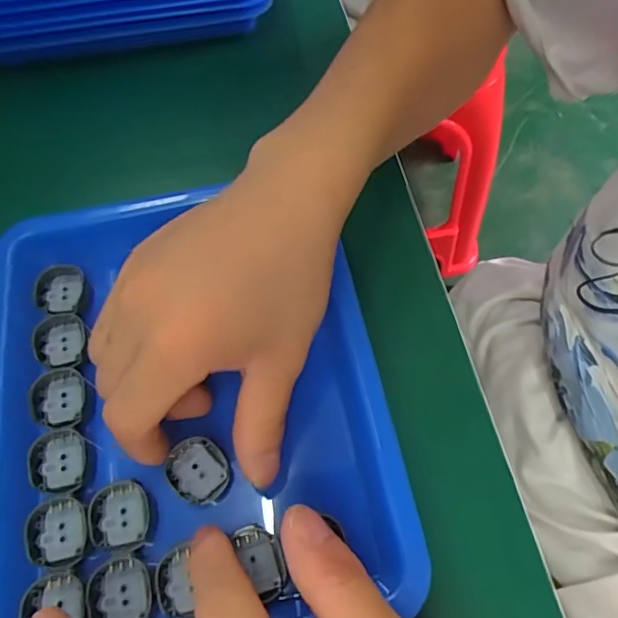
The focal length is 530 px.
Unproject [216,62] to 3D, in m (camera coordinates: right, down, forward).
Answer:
(-0.074, -0.198, 0.423)

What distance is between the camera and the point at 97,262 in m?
0.293

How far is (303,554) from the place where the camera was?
0.571ft

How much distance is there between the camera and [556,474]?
32.4cm

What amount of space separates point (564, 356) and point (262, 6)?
29.2 cm

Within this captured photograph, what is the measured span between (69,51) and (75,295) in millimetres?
194

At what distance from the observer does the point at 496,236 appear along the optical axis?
3.710 ft

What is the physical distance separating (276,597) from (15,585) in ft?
0.340

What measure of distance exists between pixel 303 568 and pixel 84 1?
0.344m

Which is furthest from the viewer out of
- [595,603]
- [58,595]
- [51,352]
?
[595,603]

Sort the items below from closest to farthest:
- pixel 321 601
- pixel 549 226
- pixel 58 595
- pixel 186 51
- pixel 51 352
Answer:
pixel 321 601, pixel 58 595, pixel 51 352, pixel 186 51, pixel 549 226

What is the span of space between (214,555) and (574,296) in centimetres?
22.1

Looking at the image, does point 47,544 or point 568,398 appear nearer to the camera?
point 47,544

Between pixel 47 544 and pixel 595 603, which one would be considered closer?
pixel 47 544

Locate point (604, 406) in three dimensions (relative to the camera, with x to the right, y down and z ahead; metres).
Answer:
(0.159, 0.053, 0.285)

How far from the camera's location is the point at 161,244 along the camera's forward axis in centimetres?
21.7

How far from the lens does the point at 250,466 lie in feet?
0.713

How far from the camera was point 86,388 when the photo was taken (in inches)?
10.00

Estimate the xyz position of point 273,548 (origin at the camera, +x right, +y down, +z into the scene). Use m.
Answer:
(-0.015, 0.101, 0.223)

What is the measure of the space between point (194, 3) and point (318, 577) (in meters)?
0.336

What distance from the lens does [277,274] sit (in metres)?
0.200

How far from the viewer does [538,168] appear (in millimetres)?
1177

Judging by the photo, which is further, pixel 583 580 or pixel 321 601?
pixel 583 580
